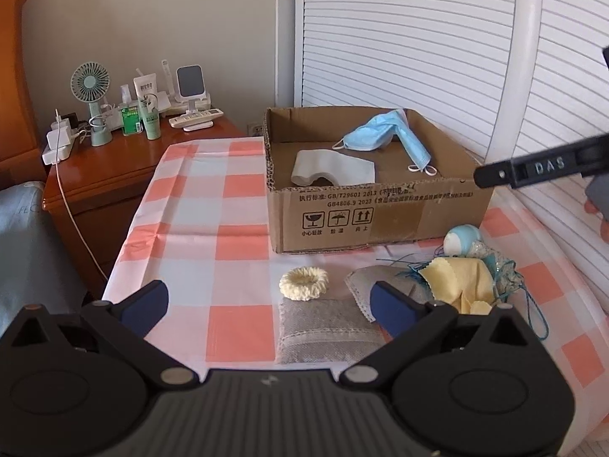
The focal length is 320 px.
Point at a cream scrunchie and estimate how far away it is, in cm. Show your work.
Location: (304, 283)
Endpoints: (279, 283), (328, 283)
Size in the image = 328 - 279 = 49 px
Actual size: about 4.3 cm
Distance = focal length * actual size / size in the image = 320 * 4.3 / 49 = 28.1 cm
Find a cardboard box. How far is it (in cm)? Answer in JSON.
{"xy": [378, 217], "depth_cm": 29.6}
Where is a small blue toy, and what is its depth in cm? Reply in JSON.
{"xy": [462, 240], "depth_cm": 27.1}
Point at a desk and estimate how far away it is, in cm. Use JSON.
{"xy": [192, 221], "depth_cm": 36.1}
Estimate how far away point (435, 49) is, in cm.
54.0
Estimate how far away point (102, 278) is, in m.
0.663
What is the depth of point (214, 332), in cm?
24.8
